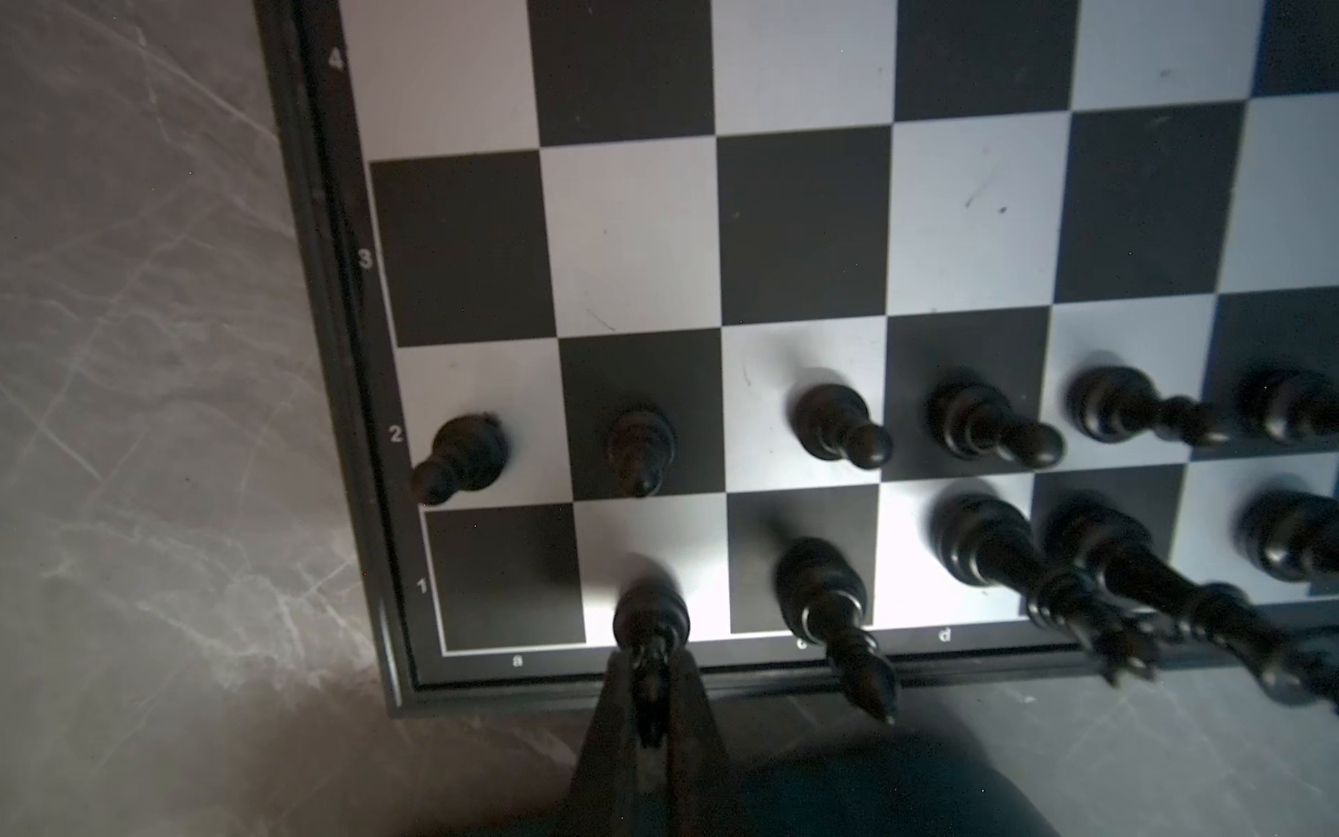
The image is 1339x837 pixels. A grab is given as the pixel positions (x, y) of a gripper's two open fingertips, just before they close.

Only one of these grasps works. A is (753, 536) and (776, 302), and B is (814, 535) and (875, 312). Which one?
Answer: B

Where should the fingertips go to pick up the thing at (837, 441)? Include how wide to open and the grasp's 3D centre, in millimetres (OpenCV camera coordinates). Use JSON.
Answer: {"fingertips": [[795, 501], [887, 355]], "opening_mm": 35, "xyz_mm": [40, 4, 100]}

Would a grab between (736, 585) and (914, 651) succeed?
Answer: Yes

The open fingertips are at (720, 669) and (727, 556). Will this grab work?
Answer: No

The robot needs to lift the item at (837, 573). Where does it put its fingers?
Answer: [[824, 535], [836, 684]]

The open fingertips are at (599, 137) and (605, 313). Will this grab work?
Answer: No

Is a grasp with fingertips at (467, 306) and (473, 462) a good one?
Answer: No

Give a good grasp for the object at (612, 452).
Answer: [[637, 517], [639, 368]]

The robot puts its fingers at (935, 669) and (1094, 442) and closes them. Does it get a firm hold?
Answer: Yes

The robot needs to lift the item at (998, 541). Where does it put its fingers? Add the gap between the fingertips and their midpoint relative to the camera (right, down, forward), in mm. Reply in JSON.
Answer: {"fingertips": [[952, 601], [1042, 500]], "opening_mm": 27, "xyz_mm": [74, 29, 101]}

